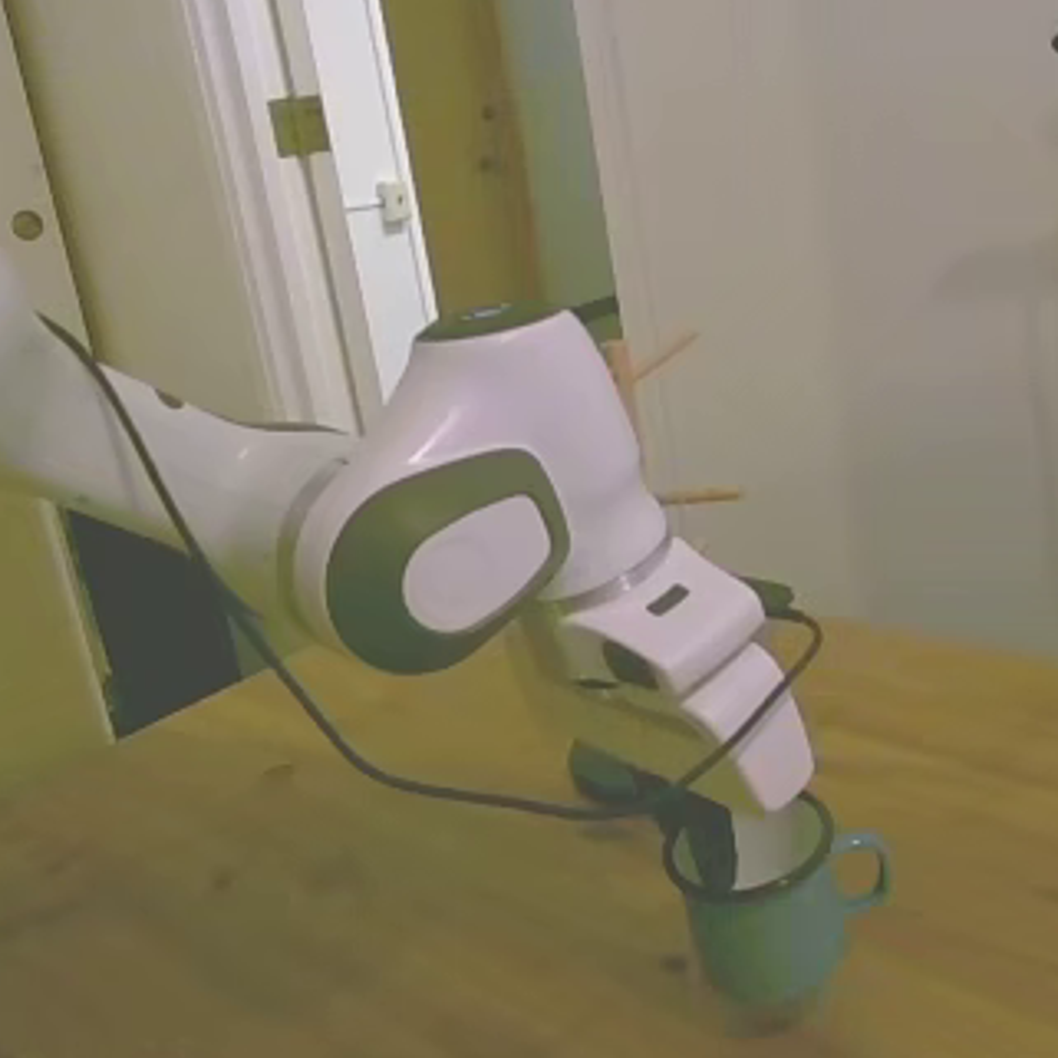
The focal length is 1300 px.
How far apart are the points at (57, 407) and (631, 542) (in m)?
0.249
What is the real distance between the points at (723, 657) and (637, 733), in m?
0.096
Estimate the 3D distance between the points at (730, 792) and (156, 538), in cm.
28.8
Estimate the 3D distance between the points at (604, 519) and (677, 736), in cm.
11.6
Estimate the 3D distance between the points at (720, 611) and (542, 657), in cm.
9.7
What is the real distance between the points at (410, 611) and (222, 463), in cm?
13.8
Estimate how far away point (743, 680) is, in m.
0.591
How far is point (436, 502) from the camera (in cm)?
52.6
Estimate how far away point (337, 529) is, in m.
0.521
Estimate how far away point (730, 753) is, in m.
0.585
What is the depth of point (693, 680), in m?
0.578
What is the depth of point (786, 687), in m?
0.602
